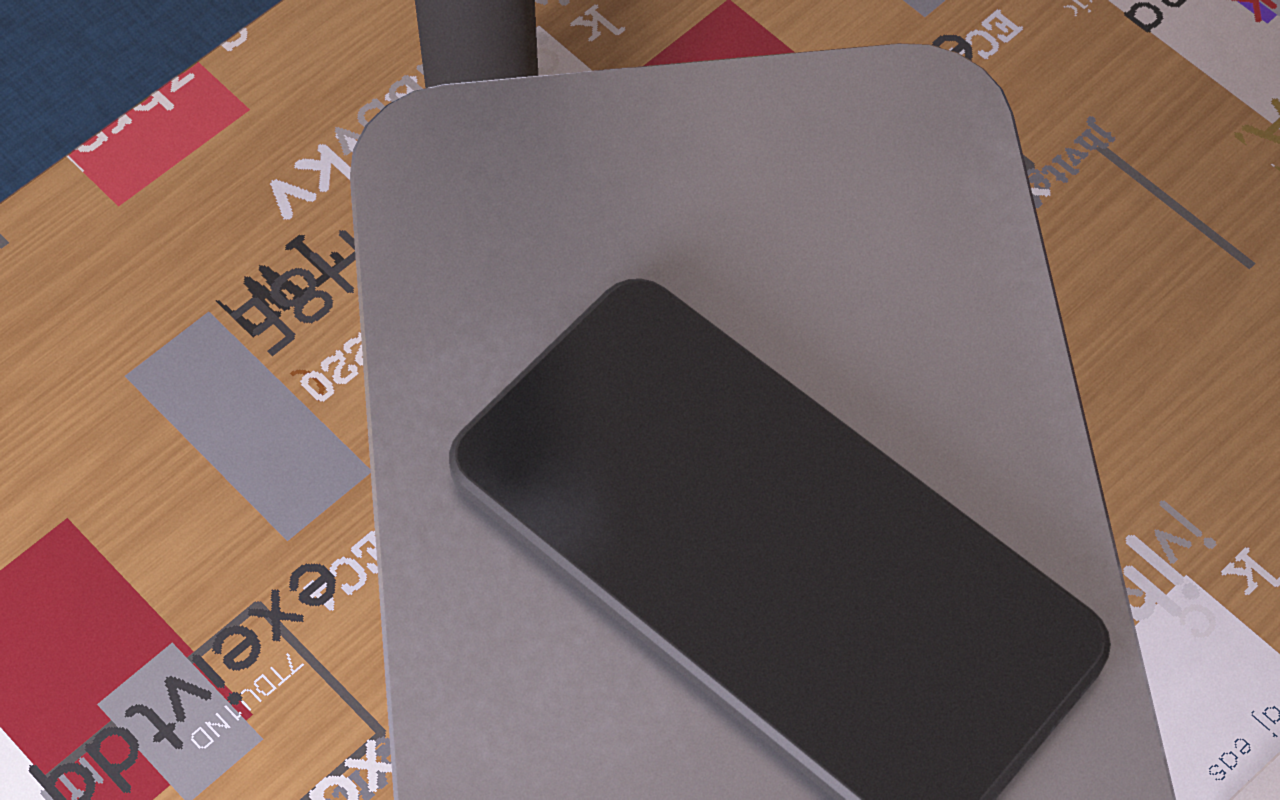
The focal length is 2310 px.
From the camera, the spot at pixel [1150, 629] is more distant than the phone at [778, 556] by 27 centimetres.
In camera coordinates, the spot at pixel [619, 440] has a depth of 53 centimetres.
Seen from the camera, the spot at pixel [1245, 594] lies at a depth of 79 centimetres.
For the spot at pixel [302, 734] versus the spot at pixel [565, 466], the deeper object is the spot at pixel [302, 734].
The spot at pixel [831, 594] is at a depth of 51 centimetres.
